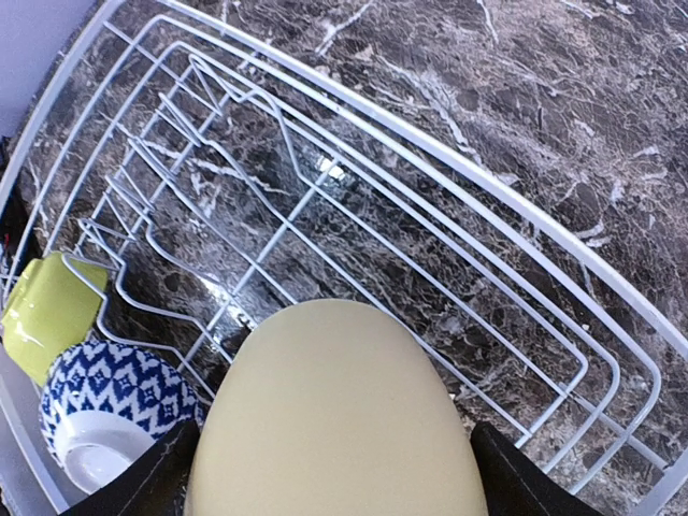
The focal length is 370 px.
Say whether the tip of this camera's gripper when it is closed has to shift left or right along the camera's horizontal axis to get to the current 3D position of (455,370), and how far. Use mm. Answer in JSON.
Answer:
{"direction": "right", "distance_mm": 72}

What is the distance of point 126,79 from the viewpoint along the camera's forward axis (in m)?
0.332

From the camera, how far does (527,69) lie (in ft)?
0.673

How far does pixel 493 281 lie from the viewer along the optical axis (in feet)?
0.666

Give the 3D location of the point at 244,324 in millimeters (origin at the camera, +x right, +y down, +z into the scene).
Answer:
(-63, 46, 251)

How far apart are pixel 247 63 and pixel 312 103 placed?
0.081m

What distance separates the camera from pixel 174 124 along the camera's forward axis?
0.967 feet

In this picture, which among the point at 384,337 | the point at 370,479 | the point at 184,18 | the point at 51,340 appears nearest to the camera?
the point at 370,479

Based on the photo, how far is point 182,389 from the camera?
202 mm

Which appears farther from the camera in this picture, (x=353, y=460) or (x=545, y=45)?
(x=545, y=45)

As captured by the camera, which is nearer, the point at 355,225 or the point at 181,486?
the point at 181,486

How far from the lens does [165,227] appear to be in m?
0.284

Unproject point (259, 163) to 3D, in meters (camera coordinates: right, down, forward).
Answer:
(-0.055, -0.069, 0.261)

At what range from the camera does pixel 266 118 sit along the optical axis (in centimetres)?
26.3

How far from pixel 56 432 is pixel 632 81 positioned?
429 millimetres

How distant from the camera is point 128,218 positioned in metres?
0.301

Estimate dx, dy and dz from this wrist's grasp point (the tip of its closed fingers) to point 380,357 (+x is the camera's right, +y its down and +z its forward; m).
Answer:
(0.011, -0.027, -0.001)

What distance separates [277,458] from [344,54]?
0.268m

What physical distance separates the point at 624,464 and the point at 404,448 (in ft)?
0.722

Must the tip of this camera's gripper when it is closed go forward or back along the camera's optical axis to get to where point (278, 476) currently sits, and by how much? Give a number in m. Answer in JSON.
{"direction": "back", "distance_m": 0.036}

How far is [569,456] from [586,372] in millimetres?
55

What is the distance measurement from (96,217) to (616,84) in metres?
0.464

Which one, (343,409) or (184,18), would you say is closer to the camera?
(343,409)

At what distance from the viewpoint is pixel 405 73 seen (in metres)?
0.232

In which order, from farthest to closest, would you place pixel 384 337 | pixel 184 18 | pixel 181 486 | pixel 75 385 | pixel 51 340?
pixel 184 18, pixel 51 340, pixel 75 385, pixel 384 337, pixel 181 486

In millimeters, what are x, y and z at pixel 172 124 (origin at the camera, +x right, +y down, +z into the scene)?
(-146, -121, 296)

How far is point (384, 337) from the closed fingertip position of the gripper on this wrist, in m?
0.035
